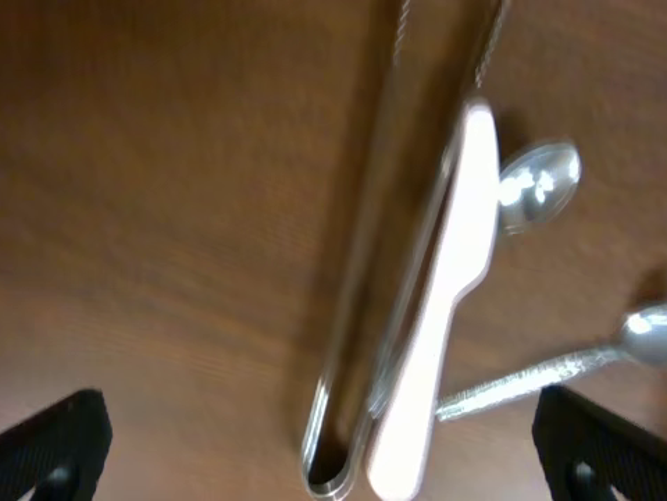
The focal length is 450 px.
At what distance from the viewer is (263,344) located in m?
0.199

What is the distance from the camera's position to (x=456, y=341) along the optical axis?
0.205m

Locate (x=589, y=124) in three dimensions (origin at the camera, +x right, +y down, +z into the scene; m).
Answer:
(0.116, -0.057, 0.205)

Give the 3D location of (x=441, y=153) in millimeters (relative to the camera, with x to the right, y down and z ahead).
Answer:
(48, -43, 201)

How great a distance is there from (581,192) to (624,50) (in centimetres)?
6.7

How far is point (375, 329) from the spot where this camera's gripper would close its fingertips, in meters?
0.109

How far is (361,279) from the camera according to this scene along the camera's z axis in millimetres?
201

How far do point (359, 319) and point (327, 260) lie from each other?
30mm

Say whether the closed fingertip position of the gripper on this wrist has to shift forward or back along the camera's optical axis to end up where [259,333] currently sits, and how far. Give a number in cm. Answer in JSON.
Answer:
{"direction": "forward", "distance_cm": 10.4}

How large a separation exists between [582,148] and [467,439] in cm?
14.2

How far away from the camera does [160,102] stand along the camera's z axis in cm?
19.3

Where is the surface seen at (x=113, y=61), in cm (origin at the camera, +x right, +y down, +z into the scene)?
(-9.5, -8.1, 19.1)

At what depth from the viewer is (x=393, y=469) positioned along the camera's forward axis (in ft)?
0.667

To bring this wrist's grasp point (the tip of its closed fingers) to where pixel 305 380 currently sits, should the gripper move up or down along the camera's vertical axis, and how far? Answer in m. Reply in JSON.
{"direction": "down", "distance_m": 0.024}

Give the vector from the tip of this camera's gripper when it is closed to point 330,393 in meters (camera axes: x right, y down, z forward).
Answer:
(0.001, 0.030, 0.107)

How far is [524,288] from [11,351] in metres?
0.229

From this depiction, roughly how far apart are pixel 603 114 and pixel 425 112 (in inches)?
3.23

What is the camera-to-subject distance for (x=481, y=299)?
8.07 inches

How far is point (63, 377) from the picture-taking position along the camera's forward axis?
7.65 inches

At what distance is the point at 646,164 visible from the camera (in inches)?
8.18

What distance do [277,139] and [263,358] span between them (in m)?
0.096

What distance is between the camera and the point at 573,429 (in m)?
0.082
